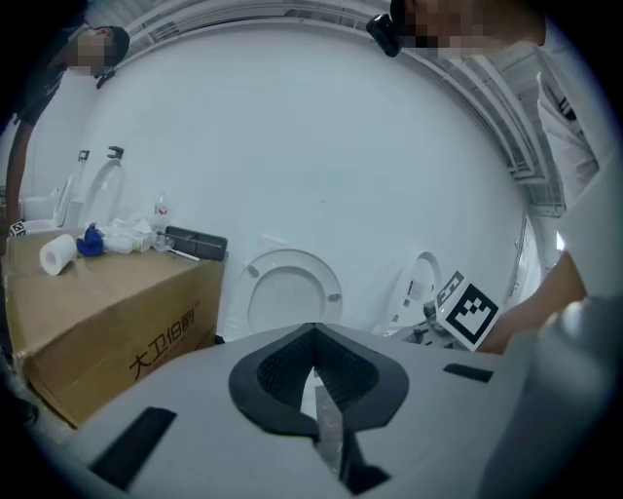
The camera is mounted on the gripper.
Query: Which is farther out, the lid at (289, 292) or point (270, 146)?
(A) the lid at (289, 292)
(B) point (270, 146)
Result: B
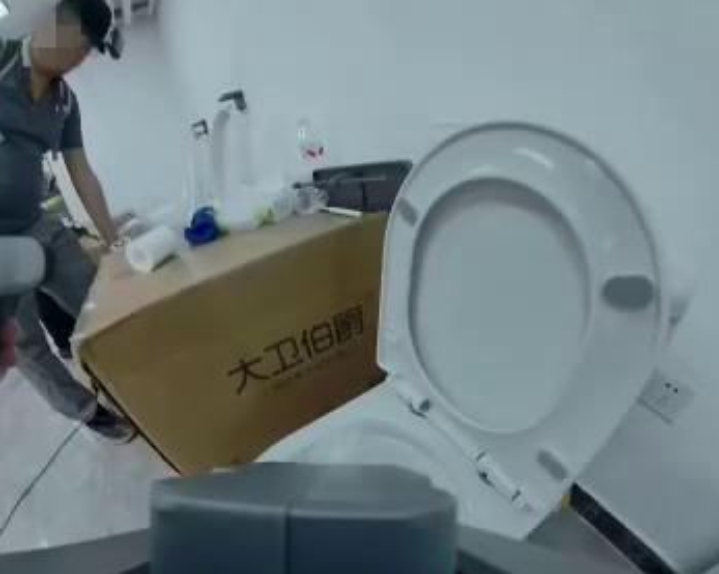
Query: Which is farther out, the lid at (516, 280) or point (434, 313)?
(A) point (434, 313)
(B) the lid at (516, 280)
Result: A
